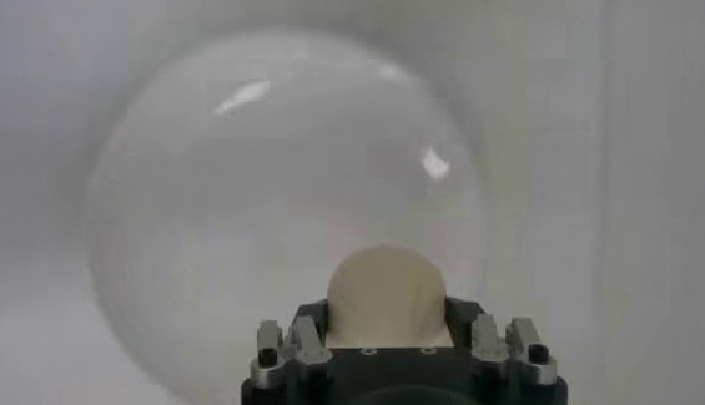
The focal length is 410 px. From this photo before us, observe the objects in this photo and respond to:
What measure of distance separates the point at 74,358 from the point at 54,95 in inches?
7.52

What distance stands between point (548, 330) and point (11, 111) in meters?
0.498

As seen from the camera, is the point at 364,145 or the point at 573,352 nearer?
the point at 364,145

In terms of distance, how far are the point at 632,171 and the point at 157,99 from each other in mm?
459

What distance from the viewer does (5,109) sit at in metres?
0.292

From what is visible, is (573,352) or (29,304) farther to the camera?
(573,352)

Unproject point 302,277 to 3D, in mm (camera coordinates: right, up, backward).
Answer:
(-42, -63, -345)

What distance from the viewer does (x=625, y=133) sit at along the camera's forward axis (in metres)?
0.424

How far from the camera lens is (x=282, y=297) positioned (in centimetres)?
34.1

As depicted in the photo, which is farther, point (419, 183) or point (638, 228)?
point (638, 228)

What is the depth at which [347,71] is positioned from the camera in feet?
1.089

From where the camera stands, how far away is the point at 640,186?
1.412 feet

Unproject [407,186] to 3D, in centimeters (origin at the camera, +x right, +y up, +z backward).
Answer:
(4.8, 1.4, -36.1)

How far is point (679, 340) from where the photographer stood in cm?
44.1

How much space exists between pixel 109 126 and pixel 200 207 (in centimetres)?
8.6

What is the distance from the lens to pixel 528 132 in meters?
0.398

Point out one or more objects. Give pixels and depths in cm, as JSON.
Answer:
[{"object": "plate", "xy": [192, 228], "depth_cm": 31.9}]

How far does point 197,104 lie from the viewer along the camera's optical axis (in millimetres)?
310
